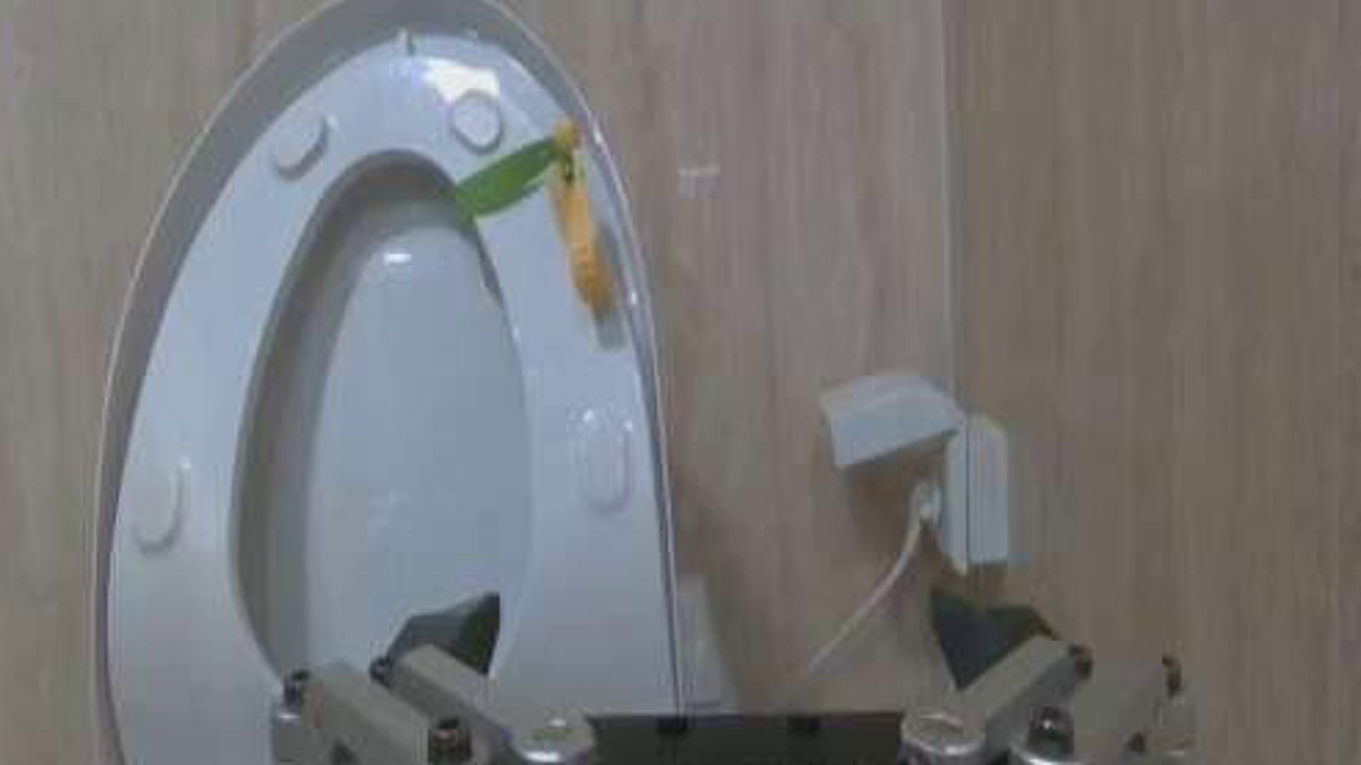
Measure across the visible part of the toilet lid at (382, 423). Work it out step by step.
Actual size ≈ 37.2 cm
Edges: (103, 447), (659, 401)
Size in pixels = √((659 - 103)² + (447 - 401)²) = 558 px
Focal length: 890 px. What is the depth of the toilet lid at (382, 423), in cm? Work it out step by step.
Distance = focal length · actual size / size in pixels = 890 · 37.2 / 558 = 59.3 cm
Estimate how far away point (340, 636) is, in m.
0.640
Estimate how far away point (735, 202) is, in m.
0.942
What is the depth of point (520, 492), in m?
0.648
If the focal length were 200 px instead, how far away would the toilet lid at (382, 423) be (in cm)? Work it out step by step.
Distance = focal length · actual size / size in pixels = 200 · 37.2 / 558 = 13.3 cm
